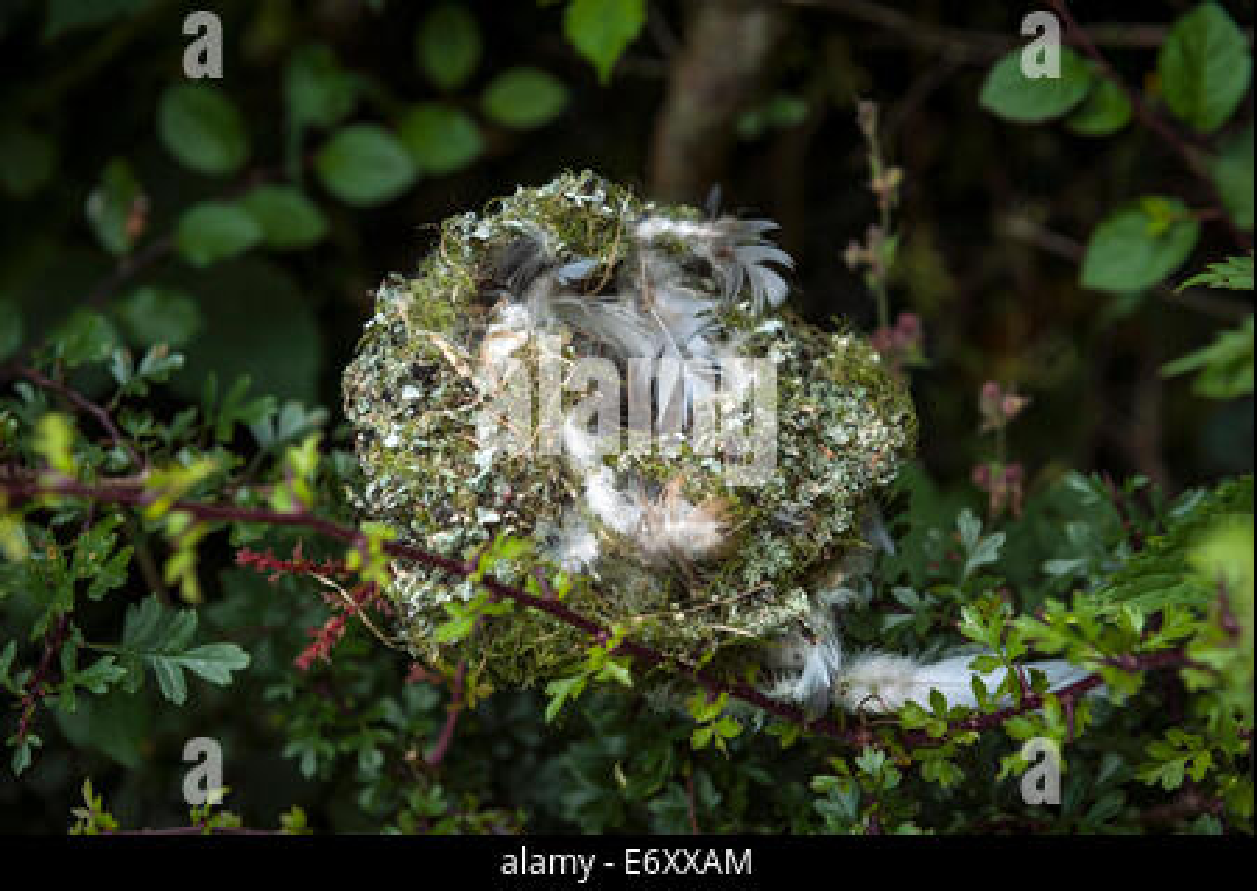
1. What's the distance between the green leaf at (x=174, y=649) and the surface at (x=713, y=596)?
0.107 m
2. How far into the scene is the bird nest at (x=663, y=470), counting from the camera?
0.356 m
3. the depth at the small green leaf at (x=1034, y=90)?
0.367 m
